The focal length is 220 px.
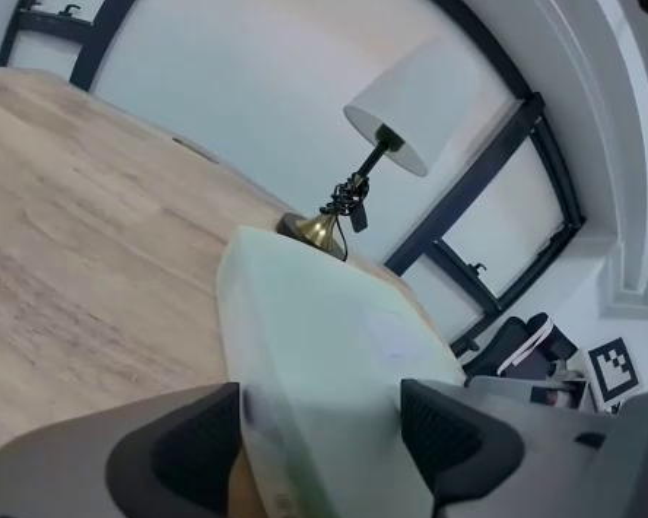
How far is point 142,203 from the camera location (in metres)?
0.188

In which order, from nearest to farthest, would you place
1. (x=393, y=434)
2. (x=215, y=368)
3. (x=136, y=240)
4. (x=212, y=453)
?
(x=212, y=453) < (x=393, y=434) < (x=215, y=368) < (x=136, y=240)

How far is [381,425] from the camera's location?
0.077 meters

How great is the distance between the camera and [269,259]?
0.115 m

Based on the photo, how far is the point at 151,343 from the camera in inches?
3.99

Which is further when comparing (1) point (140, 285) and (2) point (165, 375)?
(1) point (140, 285)

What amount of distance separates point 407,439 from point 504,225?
1284 mm

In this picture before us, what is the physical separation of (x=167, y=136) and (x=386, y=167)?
2.373 feet

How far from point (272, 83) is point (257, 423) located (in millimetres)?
908

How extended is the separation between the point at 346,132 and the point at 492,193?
2.380 ft

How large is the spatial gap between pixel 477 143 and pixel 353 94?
56.8cm

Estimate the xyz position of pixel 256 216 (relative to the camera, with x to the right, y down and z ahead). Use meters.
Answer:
(-0.107, -0.068, 0.341)

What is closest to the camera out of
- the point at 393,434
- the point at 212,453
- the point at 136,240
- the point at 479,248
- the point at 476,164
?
the point at 212,453

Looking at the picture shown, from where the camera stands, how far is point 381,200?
34.57 inches

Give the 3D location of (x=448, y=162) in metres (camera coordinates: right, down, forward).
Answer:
(0.519, -0.413, 0.825)

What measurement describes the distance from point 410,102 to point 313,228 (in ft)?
0.712

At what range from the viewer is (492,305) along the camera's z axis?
1.167 m

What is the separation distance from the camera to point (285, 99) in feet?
2.248

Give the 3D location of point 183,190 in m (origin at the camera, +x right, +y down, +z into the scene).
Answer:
(-0.185, -0.094, 0.260)

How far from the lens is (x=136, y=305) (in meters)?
0.112

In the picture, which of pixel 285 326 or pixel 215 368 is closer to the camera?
pixel 285 326

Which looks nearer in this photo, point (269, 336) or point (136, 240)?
point (269, 336)

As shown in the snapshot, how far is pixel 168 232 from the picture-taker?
184mm
